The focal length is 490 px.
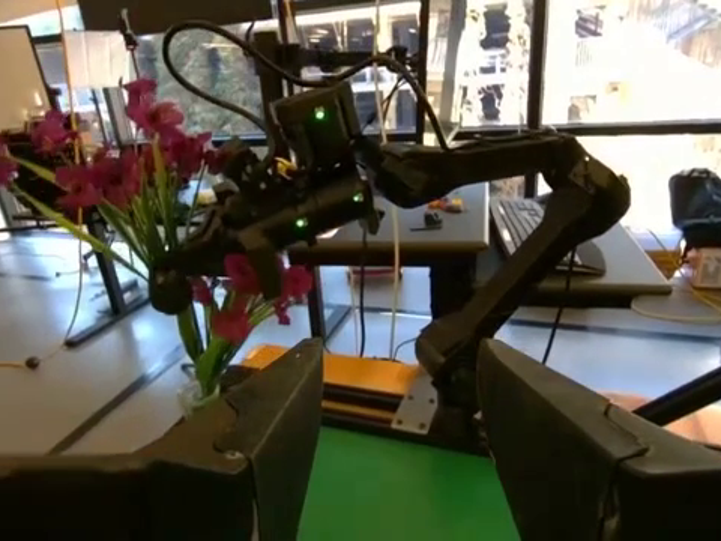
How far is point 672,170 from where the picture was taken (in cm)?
298.1

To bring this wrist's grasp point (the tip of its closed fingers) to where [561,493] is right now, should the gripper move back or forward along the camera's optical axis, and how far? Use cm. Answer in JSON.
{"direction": "back", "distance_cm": 4.0}

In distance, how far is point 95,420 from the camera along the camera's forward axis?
2139 millimetres

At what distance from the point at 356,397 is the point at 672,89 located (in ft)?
10.11

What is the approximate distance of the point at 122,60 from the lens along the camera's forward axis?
3.40 metres

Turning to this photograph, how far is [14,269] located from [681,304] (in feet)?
15.69

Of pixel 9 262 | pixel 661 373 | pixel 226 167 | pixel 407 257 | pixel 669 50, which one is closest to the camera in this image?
pixel 226 167

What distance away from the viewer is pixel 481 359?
0.335ft

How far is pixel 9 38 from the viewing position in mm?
3330

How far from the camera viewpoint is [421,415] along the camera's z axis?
656mm

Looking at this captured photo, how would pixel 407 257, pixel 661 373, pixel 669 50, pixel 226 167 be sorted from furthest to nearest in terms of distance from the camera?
1. pixel 669 50
2. pixel 661 373
3. pixel 407 257
4. pixel 226 167

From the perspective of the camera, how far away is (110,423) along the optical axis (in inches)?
83.33

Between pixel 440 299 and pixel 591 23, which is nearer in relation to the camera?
pixel 440 299

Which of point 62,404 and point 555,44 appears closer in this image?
point 62,404

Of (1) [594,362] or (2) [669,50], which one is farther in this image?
(2) [669,50]

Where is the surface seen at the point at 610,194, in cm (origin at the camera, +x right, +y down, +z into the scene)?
(27.1, -8.2, 52.6)

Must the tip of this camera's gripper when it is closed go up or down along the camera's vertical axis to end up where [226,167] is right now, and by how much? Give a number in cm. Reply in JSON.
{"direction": "up", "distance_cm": 11.1}

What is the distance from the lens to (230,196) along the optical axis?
464 mm

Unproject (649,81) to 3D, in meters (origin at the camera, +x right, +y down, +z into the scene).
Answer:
(1.714, -1.119, 2.869)

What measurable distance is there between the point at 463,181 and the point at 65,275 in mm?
4054

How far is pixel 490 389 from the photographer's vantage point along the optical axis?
0.10 metres

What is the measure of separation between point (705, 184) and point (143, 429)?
3.24 metres

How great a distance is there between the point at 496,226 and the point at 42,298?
11.235ft

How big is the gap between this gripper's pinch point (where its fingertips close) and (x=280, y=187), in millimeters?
350

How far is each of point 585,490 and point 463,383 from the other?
0.55 meters

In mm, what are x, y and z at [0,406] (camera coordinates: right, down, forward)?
(-1705, 644, 2275)

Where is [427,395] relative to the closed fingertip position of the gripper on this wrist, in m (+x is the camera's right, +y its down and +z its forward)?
(0.085, 0.159, 0.586)
